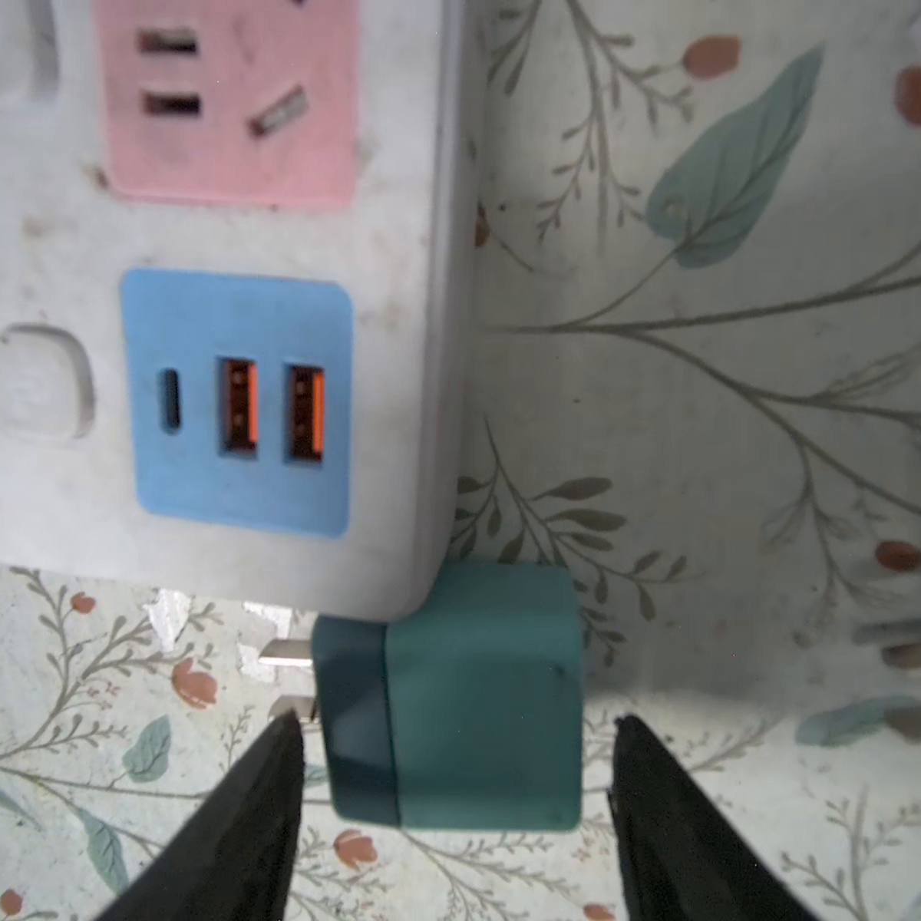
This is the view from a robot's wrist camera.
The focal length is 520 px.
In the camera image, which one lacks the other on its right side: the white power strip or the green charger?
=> the green charger
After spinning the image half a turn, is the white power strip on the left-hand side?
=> no
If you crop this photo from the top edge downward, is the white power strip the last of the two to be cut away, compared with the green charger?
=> no
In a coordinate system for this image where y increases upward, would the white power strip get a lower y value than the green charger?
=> no
